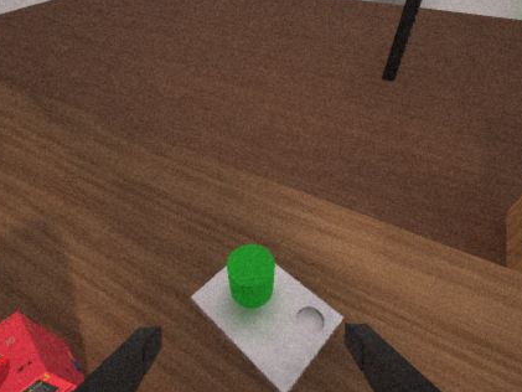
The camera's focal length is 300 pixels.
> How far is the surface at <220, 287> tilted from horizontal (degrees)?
0
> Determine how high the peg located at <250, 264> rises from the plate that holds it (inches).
1
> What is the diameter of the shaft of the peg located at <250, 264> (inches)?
1
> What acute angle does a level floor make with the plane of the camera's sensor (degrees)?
44
